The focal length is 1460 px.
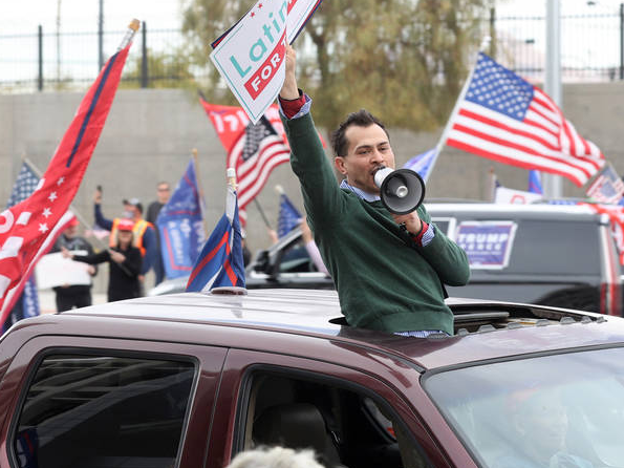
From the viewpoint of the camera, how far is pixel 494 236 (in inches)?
536

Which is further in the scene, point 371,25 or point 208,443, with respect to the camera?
point 371,25

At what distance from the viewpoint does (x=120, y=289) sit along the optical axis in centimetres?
1680

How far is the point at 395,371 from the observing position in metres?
3.79

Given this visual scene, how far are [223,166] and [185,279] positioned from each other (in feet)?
45.0

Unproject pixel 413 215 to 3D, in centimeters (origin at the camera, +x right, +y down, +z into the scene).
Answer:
(32, -6, 452)

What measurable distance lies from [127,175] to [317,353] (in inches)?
1120

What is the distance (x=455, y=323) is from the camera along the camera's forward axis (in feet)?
15.9

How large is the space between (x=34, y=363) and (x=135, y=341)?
1.14 feet

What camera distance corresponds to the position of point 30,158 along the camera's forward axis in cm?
3310

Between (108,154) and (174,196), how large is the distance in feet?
46.0

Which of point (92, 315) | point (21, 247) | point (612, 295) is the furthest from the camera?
point (612, 295)

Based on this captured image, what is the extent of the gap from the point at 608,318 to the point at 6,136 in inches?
1166

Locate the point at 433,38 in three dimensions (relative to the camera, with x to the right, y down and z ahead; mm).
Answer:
(2267, -3641, 27219)

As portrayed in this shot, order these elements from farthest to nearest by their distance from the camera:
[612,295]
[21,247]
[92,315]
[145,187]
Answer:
[145,187] > [612,295] > [21,247] > [92,315]

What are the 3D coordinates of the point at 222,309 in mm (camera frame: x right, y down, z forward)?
(-278, 234, 4570)

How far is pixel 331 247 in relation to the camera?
465 cm

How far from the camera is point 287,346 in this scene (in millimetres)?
4004

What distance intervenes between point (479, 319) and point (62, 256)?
1194cm

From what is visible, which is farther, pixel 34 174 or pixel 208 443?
pixel 34 174

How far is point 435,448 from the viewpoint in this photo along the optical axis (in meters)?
3.59

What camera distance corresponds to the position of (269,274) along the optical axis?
15.0m

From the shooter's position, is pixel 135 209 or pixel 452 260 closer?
pixel 452 260
